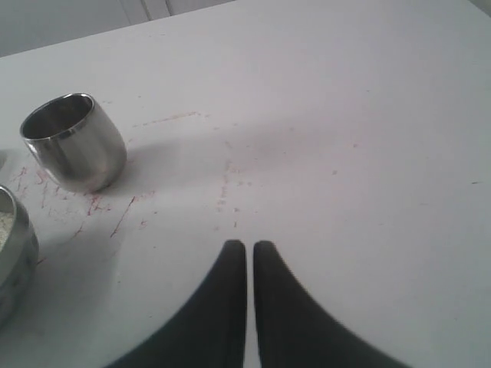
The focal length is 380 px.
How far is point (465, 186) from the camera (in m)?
0.300
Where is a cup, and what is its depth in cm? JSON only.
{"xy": [74, 142], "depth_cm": 33.1}
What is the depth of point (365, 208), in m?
0.303
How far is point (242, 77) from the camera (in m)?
0.489
